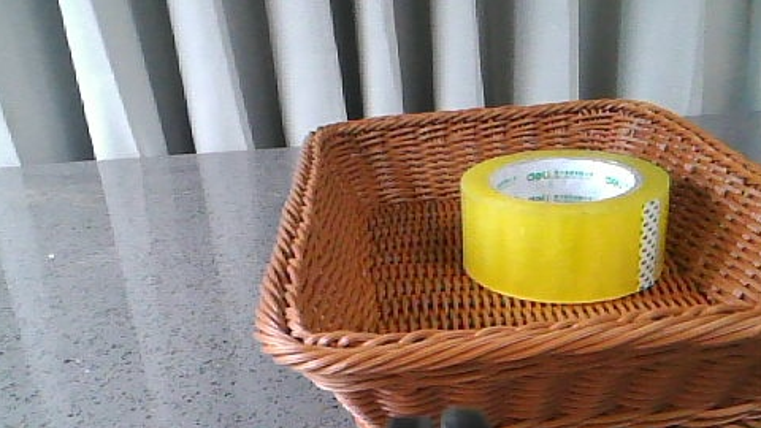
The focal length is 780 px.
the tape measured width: 4 inches
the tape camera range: 15 inches
